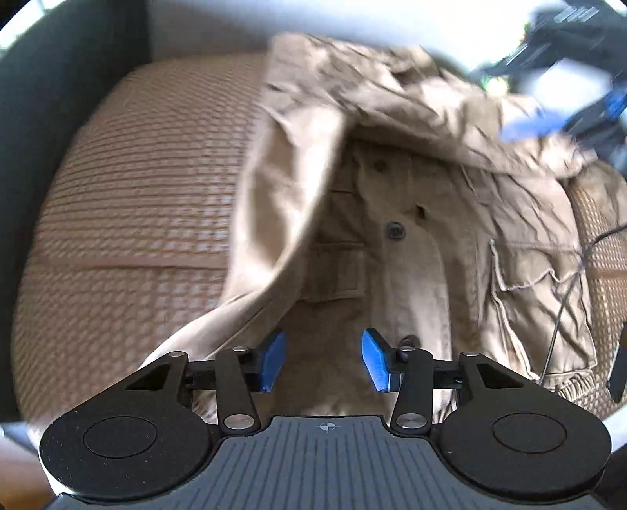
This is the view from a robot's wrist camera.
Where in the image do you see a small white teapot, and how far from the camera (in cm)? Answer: This image doesn't seem to have a small white teapot in it.
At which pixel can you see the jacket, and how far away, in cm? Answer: 423,219, 30.3cm
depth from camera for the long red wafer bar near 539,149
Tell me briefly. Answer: I don't see any long red wafer bar in this image.
